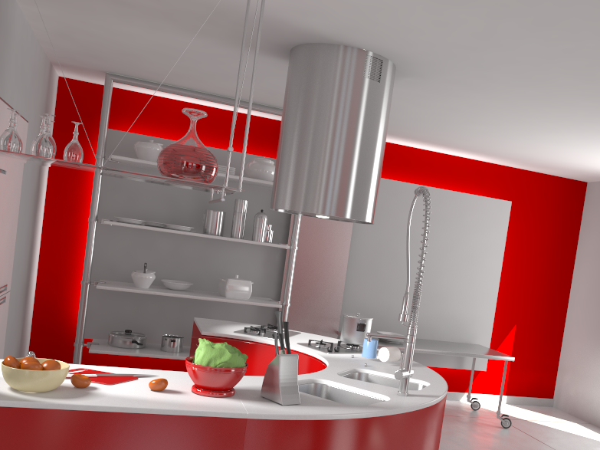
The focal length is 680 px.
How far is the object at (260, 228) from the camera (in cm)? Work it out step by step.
Edge pixels: (262, 210), (258, 241)
Physical size ≈ 27.3 cm
Size in the image = sqrt((262 - 258)^2 + (241 - 210)^2) = 31 px
Depth = focal length * physical size / size in the image = 680 * 27.3 / 31 = 598.8 cm
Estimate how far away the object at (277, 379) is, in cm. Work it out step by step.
Edge pixels: (280, 353), (281, 404)
Physical size ≈ 19.2 cm
Size in the image = sqrt((281 - 280)^2 + (404 - 353)^2) = 51 px
Depth = focal length * physical size / size in the image = 680 * 19.2 / 51 = 256.0 cm
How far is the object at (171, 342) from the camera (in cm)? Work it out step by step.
Edge pixels: (161, 343), (182, 343)
Physical size ≈ 18.4 cm
Size in the image = 182 - 161 = 21 px
Depth = focal length * physical size / size in the image = 680 * 18.4 / 21 = 595.8 cm
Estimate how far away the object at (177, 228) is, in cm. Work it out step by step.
Edge pixels: (164, 226), (194, 229)
Physical size ≈ 24.8 cm
Size in the image = sqrt((194 - 164)^2 + (229 - 226)^2) = 30 px
Depth = focal length * physical size / size in the image = 680 * 24.8 / 30 = 562.1 cm
